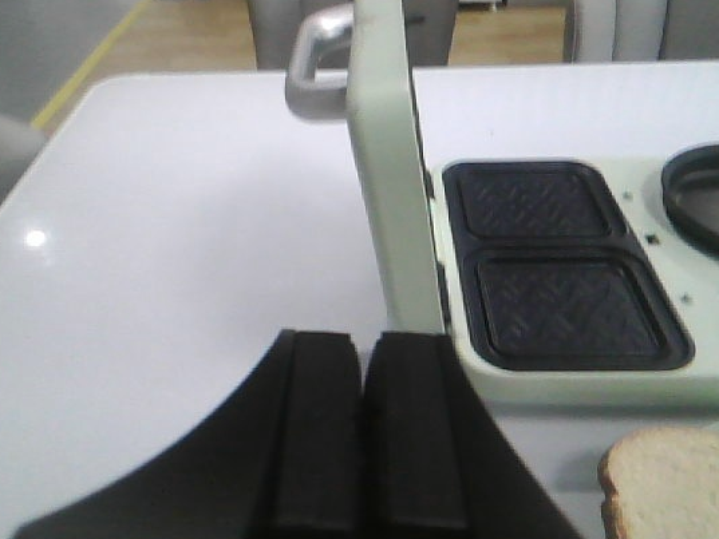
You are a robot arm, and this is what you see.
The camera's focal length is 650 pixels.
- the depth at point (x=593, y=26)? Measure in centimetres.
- roughly 124.3 centimetres
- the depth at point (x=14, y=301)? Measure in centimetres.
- roughly 55.2 centimetres
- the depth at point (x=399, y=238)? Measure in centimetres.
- roughly 32.5 centimetres
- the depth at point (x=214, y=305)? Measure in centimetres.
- roughly 54.2 centimetres
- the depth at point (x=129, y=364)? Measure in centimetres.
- roughly 49.7 centimetres
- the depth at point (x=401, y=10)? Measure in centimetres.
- roughly 38.9 centimetres
